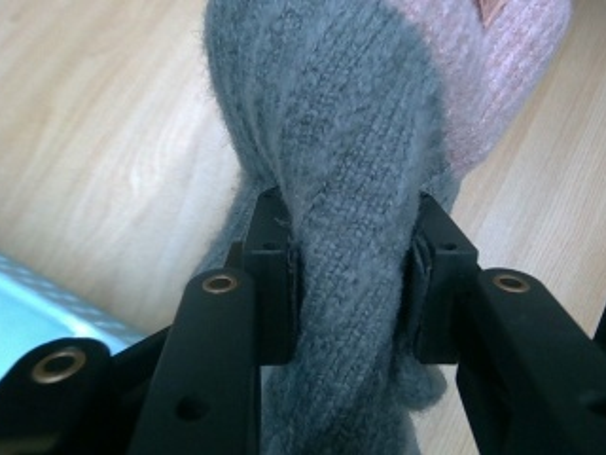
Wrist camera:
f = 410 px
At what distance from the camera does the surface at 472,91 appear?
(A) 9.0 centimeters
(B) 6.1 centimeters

(A)

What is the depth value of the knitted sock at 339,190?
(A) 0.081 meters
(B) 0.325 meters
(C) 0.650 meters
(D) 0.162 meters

(A)

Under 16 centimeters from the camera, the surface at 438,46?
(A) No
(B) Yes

(B)

